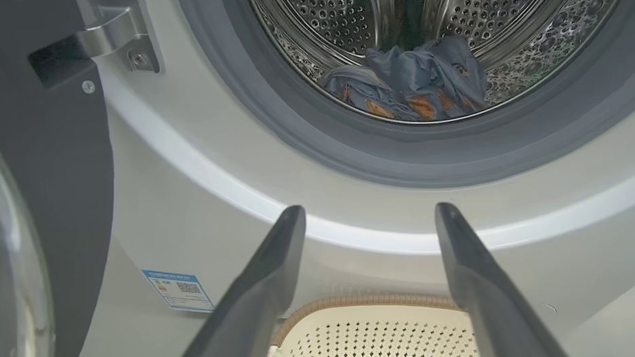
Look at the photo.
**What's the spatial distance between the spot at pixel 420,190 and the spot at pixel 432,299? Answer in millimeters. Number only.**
140

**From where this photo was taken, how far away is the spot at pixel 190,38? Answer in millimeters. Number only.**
198

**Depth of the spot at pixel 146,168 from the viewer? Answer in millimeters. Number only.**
270

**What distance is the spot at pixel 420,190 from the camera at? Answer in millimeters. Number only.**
282

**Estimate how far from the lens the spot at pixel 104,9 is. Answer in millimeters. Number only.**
186

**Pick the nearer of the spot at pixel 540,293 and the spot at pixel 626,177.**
spot at pixel 626,177

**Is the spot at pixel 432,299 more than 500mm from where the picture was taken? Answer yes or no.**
No.

